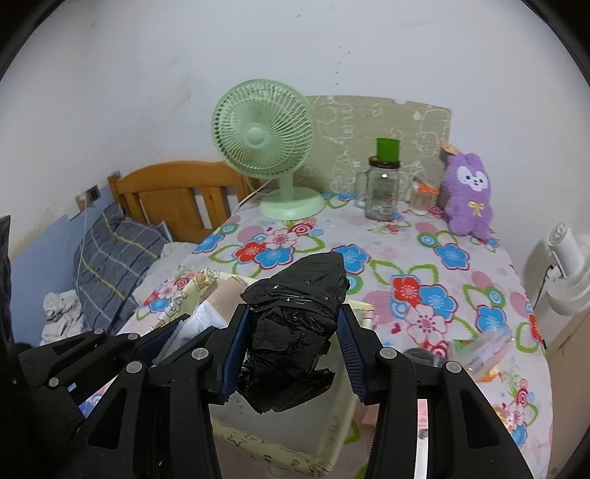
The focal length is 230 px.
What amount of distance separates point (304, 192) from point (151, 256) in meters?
0.642

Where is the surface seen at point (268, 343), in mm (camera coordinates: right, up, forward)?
(-10, -37, 88)

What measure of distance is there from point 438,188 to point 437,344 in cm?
45.9

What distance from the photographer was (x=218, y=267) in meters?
0.413

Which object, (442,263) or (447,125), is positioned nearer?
(442,263)

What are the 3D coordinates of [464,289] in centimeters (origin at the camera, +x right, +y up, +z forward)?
(29.1, -6.3, 30.3)

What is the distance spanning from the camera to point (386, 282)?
344 millimetres

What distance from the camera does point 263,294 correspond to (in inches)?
4.36

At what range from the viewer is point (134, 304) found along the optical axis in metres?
0.690

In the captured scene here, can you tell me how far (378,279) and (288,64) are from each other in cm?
57.2

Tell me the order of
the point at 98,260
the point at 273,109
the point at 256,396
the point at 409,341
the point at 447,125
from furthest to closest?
1. the point at 98,260
2. the point at 447,125
3. the point at 273,109
4. the point at 409,341
5. the point at 256,396

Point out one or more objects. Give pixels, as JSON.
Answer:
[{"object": "blurred small container", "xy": [487, 350]}, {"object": "box", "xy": [280, 446]}]

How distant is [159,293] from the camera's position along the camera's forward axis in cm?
36.3

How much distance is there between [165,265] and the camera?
0.568 metres

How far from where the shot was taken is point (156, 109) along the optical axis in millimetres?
631

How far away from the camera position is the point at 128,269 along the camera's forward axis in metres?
0.714

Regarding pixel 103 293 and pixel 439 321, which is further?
pixel 103 293

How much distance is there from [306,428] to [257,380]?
14.7 cm
